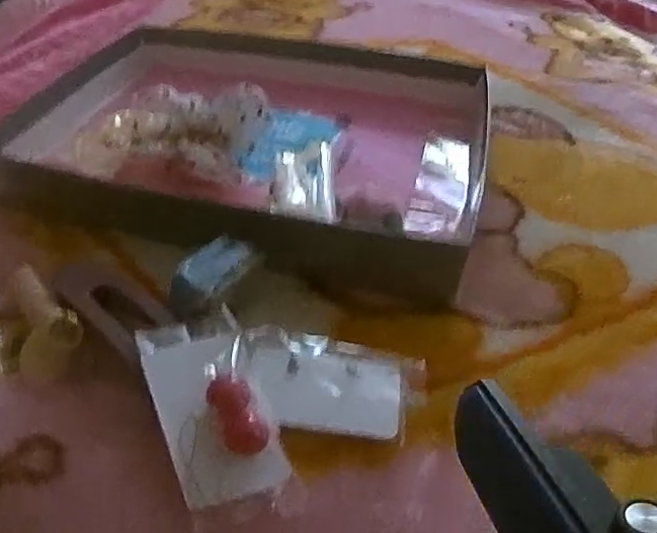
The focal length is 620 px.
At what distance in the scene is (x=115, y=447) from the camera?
23.1 centimetres

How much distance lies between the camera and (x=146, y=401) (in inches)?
9.83

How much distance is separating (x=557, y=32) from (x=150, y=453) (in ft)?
2.018

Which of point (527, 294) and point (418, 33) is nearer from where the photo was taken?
point (527, 294)

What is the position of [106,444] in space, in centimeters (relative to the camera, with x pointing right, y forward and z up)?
(-8.6, 23.1, -7.3)

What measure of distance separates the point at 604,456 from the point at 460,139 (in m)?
0.260

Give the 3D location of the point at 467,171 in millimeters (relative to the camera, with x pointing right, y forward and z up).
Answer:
(94, 407, 62)

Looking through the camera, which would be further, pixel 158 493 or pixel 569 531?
pixel 158 493

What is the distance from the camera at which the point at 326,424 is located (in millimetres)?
243

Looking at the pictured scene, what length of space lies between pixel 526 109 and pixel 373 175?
0.180 m

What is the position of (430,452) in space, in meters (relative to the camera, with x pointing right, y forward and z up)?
(0.044, 0.246, -0.076)

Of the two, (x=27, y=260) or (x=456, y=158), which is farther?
(x=456, y=158)

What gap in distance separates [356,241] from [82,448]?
0.520 feet

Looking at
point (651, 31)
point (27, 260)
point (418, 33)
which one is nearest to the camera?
point (27, 260)

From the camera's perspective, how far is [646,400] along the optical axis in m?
0.272

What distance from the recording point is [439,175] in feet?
1.315

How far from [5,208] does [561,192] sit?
367 mm

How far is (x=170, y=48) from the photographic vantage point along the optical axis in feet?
1.668

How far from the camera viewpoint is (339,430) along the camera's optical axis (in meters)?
0.242

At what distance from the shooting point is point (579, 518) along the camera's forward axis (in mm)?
83

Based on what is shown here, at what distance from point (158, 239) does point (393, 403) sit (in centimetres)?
16.5

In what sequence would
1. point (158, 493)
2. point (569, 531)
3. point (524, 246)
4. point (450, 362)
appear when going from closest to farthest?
point (569, 531) < point (158, 493) < point (450, 362) < point (524, 246)

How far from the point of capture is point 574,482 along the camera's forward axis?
0.091 m
